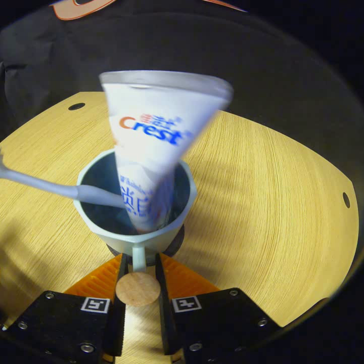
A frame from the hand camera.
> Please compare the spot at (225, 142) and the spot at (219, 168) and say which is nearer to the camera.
spot at (219, 168)
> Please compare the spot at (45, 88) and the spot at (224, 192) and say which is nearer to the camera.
spot at (224, 192)
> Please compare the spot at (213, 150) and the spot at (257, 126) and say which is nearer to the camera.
spot at (213, 150)
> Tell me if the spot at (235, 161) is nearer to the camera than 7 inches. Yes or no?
no
